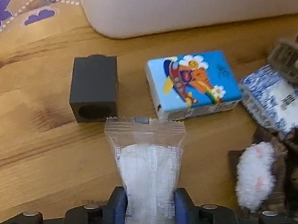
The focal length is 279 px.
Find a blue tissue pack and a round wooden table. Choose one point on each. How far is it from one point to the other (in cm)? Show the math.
Blue tissue pack: at (192, 85), depth ≈ 20.6 cm
Round wooden table: at (3, 145), depth ≈ 18.7 cm
Gap in the image plane ≈ 14.9 cm
Depth gap = 20.6 − 18.7 = 1.9 cm
Total distance = √(gap in the image plane² + depth gap²) = √(14.9² + 1.9²) = 15.0 cm
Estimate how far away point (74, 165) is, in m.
0.195
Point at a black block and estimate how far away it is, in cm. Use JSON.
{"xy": [94, 88], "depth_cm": 18.4}
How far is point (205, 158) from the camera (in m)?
0.210
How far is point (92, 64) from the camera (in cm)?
19.2
